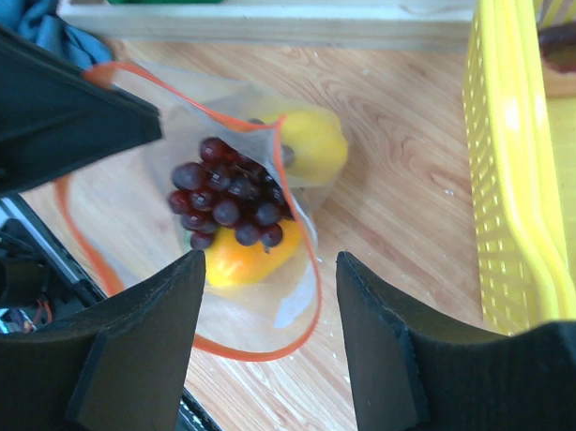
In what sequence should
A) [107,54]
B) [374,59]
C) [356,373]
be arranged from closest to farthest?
[356,373] < [374,59] < [107,54]

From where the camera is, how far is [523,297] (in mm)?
200

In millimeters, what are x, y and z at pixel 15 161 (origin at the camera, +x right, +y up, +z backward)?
(-118, 23, -156)

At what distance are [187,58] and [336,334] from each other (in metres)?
0.392

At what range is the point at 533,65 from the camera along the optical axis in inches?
5.80

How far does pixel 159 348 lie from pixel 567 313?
138 millimetres

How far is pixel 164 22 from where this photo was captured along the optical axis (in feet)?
1.463

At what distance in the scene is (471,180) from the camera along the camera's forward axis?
35.4 cm

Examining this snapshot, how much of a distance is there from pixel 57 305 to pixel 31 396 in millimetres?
495

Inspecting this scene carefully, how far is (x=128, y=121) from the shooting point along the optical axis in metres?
0.177

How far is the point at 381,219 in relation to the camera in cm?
38.7

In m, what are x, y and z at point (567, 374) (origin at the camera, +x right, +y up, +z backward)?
(0.026, -0.015, -0.034)

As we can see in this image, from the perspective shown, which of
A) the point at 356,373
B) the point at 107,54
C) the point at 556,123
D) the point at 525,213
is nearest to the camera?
the point at 356,373

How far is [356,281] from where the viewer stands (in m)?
0.112

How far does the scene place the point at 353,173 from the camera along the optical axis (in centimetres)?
40.1

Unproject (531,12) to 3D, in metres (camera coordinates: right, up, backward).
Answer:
(0.102, 0.085, -0.152)

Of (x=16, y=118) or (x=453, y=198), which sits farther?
(x=453, y=198)

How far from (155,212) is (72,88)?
31.2 cm

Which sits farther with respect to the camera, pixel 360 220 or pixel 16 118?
pixel 360 220

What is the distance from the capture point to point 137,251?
1.490ft

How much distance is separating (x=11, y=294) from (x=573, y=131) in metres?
0.628

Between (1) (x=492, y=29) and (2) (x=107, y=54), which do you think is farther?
(2) (x=107, y=54)
